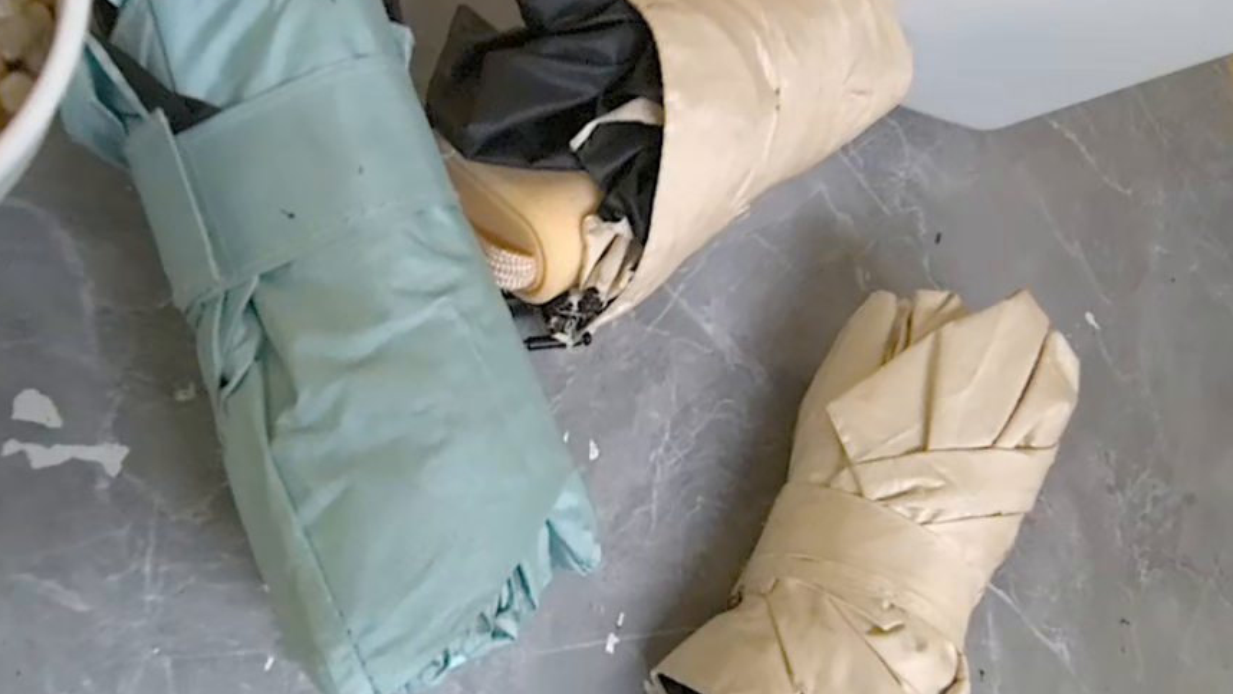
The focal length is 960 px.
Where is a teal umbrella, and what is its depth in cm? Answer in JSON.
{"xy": [405, 483], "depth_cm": 18.3}
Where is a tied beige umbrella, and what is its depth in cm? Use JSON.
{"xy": [808, 693], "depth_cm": 23.9}
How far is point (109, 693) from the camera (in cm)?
19.9
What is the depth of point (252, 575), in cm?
21.7
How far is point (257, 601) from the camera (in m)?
0.217
